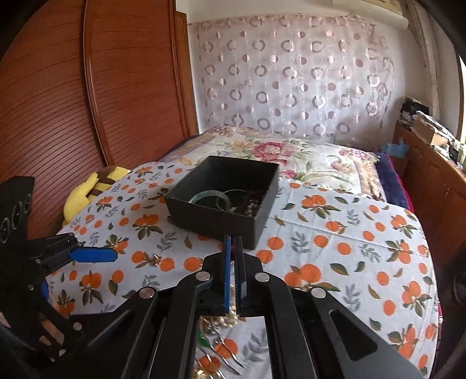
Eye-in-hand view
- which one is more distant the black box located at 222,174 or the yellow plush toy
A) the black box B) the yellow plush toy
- B
